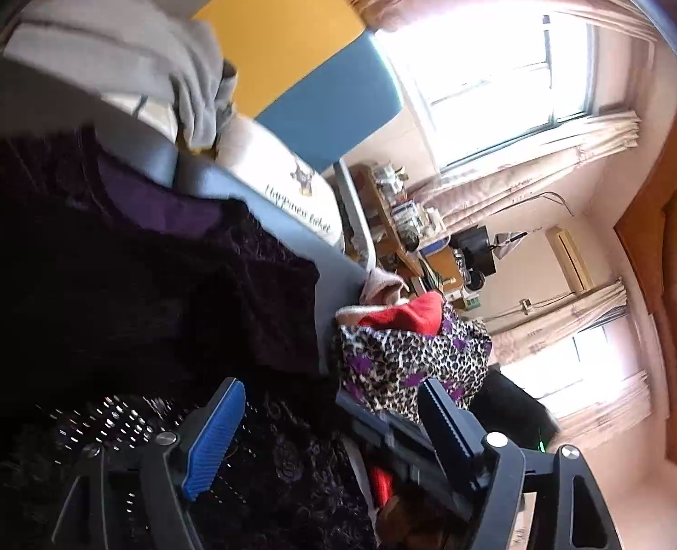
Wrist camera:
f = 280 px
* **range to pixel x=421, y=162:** 60.5 inches
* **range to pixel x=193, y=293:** 7.9 inches
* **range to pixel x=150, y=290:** 6.7 inches
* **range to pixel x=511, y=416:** 6.5 inches
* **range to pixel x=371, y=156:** 56.0 inches
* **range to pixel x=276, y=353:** 9.8 inches
